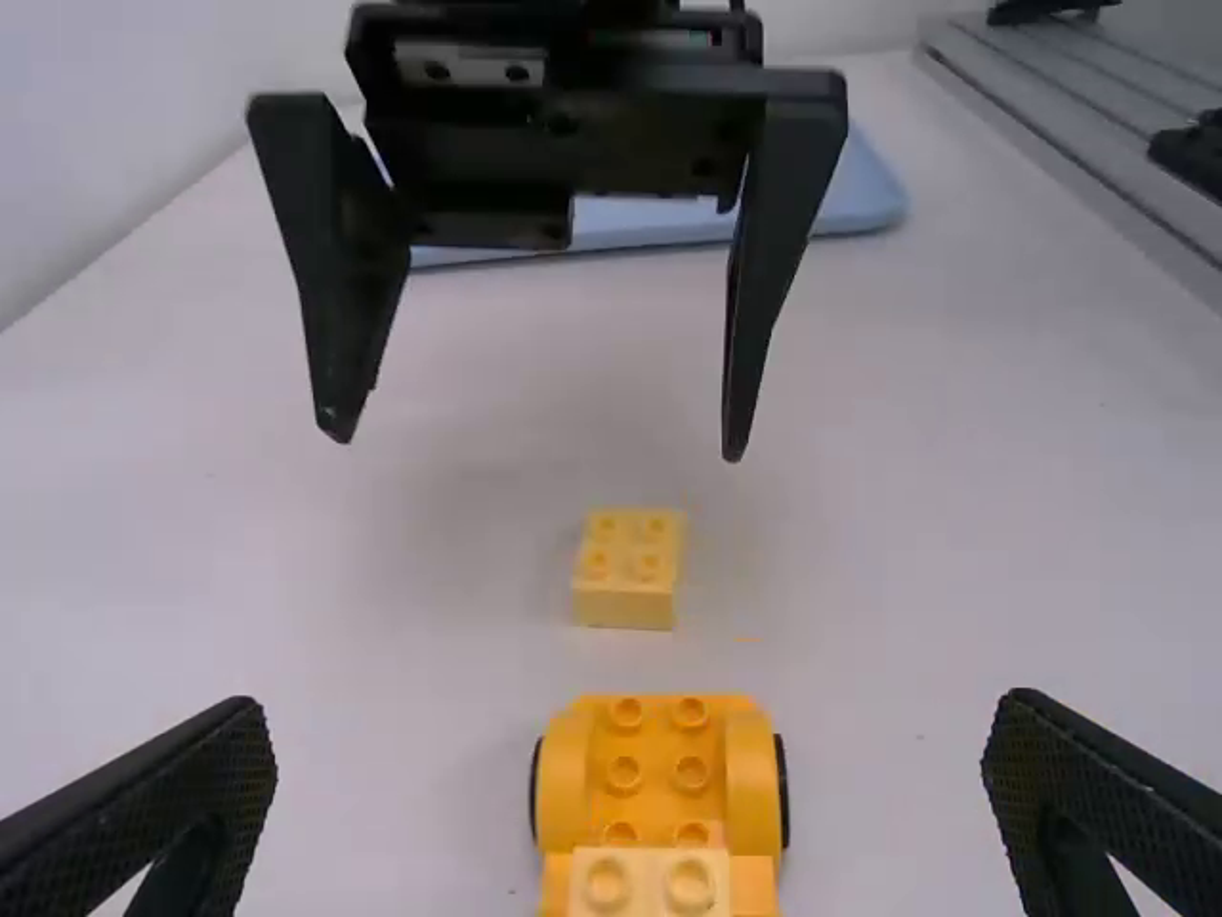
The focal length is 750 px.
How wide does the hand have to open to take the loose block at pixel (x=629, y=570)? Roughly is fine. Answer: 3 cm
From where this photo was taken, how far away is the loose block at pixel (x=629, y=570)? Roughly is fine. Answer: 23 cm
